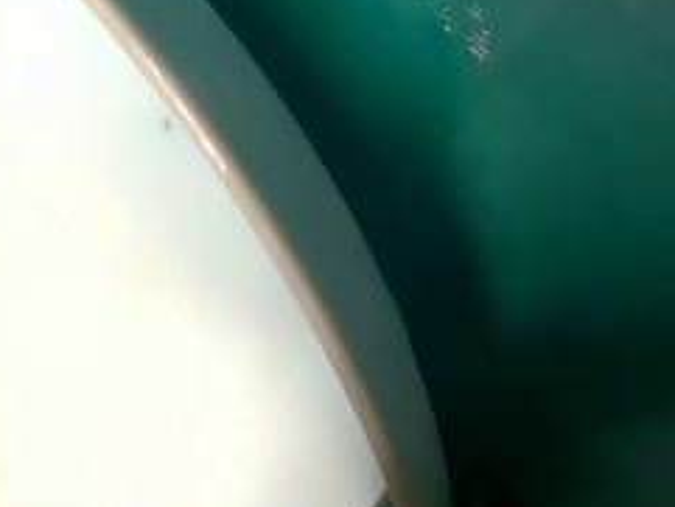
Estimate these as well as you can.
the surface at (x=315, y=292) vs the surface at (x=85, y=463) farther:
the surface at (x=85, y=463)
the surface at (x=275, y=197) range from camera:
3 inches
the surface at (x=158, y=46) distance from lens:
3 inches
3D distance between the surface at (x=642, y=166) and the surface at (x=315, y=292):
1 inch
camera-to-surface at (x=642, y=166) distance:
3 inches
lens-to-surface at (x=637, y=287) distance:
3 inches
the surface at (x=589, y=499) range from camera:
4 inches
